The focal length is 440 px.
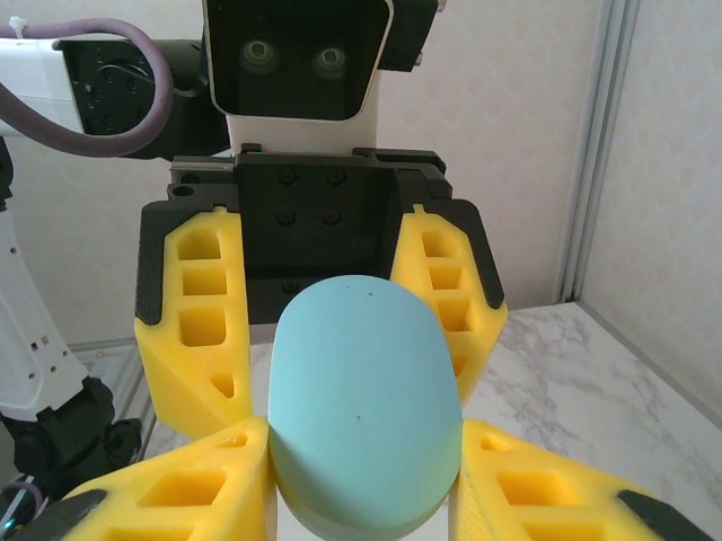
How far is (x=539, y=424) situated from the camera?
559mm

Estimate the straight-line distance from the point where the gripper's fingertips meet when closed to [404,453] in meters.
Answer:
0.01

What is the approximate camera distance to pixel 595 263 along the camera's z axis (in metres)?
0.79

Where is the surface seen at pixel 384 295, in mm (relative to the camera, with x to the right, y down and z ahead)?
(5, 6, 110)

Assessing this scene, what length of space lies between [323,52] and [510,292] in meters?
0.81

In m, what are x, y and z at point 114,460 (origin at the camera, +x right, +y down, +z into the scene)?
(-0.294, 0.225, 0.517)

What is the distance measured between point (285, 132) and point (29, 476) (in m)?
0.55

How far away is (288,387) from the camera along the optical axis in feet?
0.30

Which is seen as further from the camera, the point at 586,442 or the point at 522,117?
the point at 522,117

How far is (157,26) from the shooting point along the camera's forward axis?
569 mm

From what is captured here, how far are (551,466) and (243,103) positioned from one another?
0.12 meters

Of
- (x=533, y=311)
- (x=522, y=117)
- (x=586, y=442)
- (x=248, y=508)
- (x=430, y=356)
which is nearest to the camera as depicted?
(x=248, y=508)

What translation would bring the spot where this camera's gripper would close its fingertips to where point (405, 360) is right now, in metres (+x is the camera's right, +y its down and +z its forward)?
(0.008, -0.016, 0.004)

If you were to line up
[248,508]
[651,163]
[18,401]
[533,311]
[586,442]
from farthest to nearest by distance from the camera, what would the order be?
[533,311] → [651,163] → [586,442] → [18,401] → [248,508]

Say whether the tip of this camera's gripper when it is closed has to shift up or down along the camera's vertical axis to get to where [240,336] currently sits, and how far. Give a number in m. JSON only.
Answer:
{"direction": "up", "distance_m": 0.020}

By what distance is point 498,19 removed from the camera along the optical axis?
636 mm

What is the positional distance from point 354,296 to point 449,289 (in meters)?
0.04

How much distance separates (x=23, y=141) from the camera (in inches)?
23.93

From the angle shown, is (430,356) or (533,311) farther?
(533,311)

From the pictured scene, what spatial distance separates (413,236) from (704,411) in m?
0.64

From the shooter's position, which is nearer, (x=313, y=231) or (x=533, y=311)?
(x=313, y=231)

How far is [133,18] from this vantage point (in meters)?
0.56

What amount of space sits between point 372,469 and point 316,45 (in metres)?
0.10

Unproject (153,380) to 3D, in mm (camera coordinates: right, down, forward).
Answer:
(-50, 26, 104)

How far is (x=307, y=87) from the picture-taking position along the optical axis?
0.12 m

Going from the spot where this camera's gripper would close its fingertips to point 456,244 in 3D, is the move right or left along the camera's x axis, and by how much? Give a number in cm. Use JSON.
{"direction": "right", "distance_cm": 2.8}

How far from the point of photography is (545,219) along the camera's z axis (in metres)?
0.80
